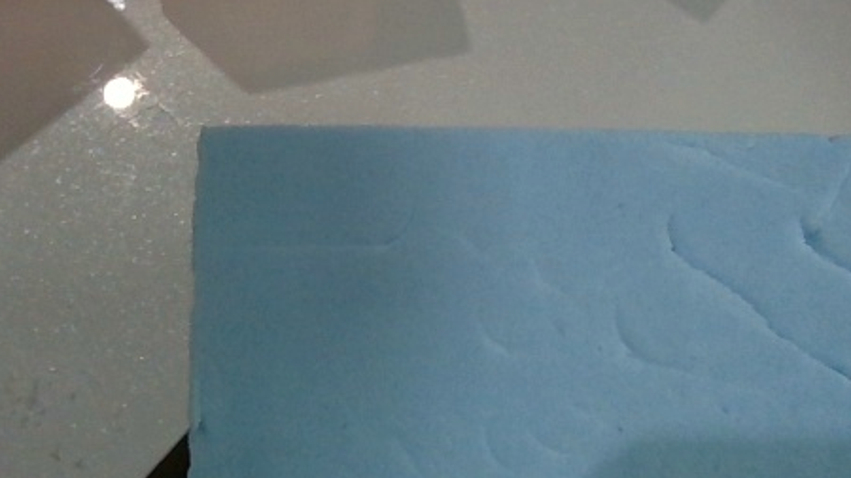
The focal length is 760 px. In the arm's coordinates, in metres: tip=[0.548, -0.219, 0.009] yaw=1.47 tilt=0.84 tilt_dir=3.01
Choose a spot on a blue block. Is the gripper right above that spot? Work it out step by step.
Blue block: pixel (539, 380)
Going straight down, the gripper lands at: (472, 347)
Offset right in the picture: about 0.000 m
Offset up in the picture: about -0.007 m
Picture right, in the arm's axes = (cos(yaw), sin(yaw)) = (cos(1.47), sin(1.47)) = (0.101, 0.995)
Picture up, in the arm's axes = (-sin(yaw), cos(yaw)) = (-0.995, 0.101)
Move = offset right * picture right + offset up * picture up = 0.000 * (0.101, 0.995) + (-0.007) * (-0.995, 0.101) = (0.007, -0.001) m
Target = tip + move = (0.548, -0.219) + (0.007, -0.001) = (0.555, -0.220) m
Distance to move = sqrt(0.007^2 + (-0.001)^2) = 0.007 m
Lined up (within 0.02 m)? 0.007 < 0.02, so yes
